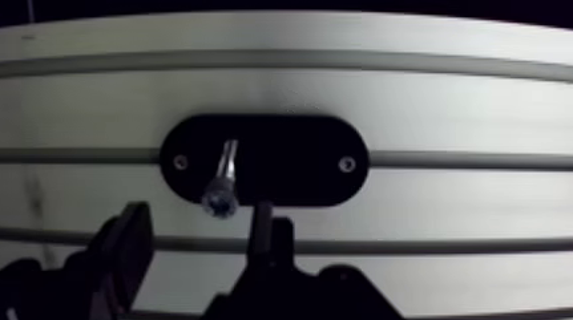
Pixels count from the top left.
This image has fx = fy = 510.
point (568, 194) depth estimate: 260 mm
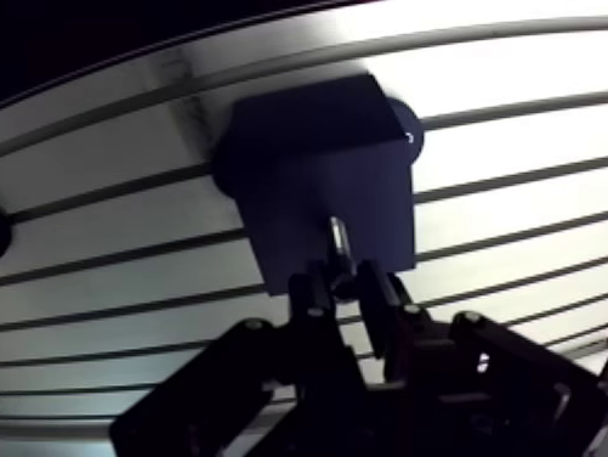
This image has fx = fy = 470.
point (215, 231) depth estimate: 291 mm
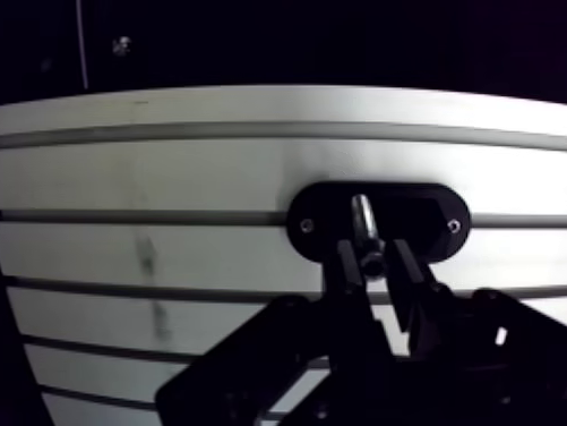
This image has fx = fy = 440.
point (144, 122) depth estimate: 232 mm
